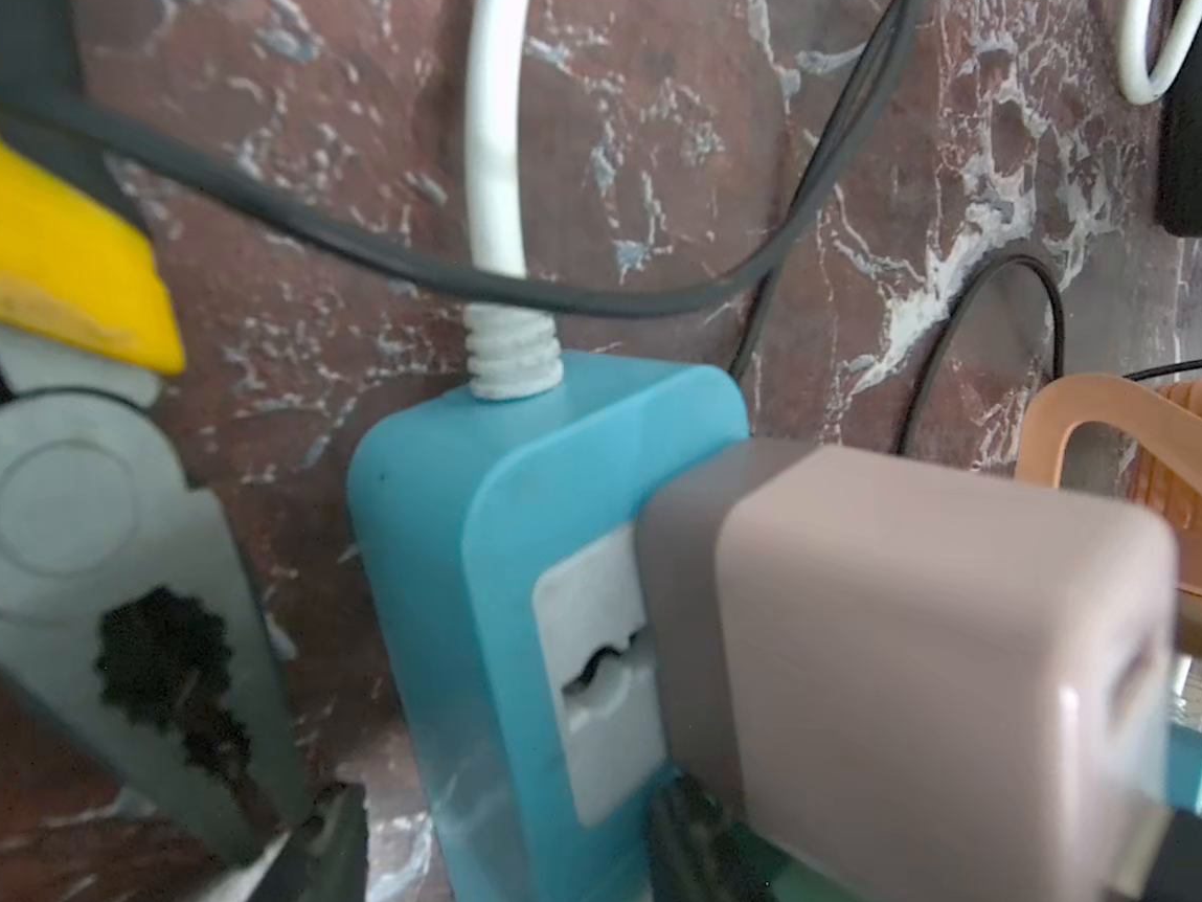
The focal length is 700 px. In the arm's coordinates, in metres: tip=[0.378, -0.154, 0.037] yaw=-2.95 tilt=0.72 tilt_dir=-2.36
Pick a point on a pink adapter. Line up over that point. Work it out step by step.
Pink adapter: pixel (914, 654)
Going straight down, the gripper lands at: (502, 807)
Offset right in the image ≈ 0.026 m
Offset up in the image ≈ 0.027 m
Image right, in the arm's axes = (cos(yaw), sin(yaw)) = (cos(-2.95), sin(-2.95)) = (-0.982, -0.190)
Image up, in the arm's axes = (-sin(yaw), cos(yaw)) = (0.190, -0.982)
Move = offset right · image right + offset up · image up = 0.026 · (-0.982, -0.190) + 0.027 · (0.190, -0.982) = (-0.020, -0.031) m
Goal = tip + move = (0.378, -0.154) + (-0.020, -0.031) = (0.358, -0.185) m
Length of the move = √((-0.020)² + (-0.031)²) = 0.037 m
Lined up before the move (within 0.02 m)? 0.037 ≥ 0.02, so no
